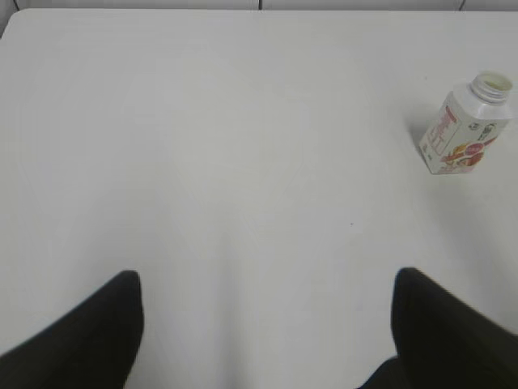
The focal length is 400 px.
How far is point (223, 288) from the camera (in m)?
0.37
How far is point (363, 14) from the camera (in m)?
0.69
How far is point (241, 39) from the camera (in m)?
0.63
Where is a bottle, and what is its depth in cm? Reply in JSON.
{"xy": [473, 115], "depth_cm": 40.9}
